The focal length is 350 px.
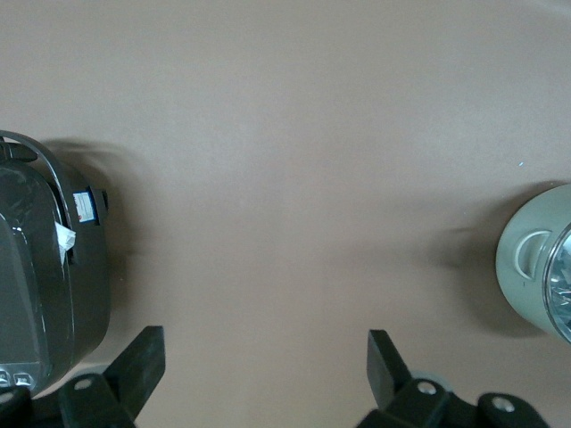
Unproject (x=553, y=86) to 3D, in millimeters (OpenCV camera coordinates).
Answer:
(427, -211, 552)

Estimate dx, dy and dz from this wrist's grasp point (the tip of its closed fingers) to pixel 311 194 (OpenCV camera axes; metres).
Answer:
(0.051, -0.102, 0.429)

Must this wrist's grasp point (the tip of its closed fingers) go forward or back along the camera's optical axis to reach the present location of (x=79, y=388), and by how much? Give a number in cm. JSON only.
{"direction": "back", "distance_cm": 6.2}

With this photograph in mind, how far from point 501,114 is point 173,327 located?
2.231 feet

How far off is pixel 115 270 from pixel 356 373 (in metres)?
0.480

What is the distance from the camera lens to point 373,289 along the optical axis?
0.610m

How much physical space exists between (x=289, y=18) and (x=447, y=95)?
0.941 ft

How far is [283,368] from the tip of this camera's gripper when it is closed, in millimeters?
522

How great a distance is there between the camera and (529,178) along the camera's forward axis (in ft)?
1.875

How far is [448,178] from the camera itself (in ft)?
1.899

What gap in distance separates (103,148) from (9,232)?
22.0cm

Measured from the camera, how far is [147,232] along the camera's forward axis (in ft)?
2.027

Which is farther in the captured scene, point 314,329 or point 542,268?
point 314,329

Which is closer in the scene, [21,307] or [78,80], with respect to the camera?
[21,307]

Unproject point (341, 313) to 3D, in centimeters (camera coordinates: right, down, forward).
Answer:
(9.5, 17.1, 61.9)

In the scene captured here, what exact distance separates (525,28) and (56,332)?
83.6 centimetres

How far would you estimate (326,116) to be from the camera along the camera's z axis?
0.576 m

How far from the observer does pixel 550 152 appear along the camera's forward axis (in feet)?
1.852

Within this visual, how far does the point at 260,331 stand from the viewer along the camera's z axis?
2.072 ft

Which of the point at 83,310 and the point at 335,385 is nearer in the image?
the point at 83,310

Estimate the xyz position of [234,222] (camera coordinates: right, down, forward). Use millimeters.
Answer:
(-95, 8, 606)

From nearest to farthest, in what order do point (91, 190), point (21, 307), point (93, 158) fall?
point (21, 307) < point (91, 190) < point (93, 158)

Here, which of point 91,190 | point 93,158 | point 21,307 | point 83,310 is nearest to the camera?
point 21,307

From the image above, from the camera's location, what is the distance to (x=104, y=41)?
1.894ft

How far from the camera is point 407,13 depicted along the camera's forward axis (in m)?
0.548

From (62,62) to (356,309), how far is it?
66.5 cm

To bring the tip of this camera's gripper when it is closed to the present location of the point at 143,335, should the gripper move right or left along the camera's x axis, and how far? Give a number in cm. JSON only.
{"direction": "left", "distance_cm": 5.5}
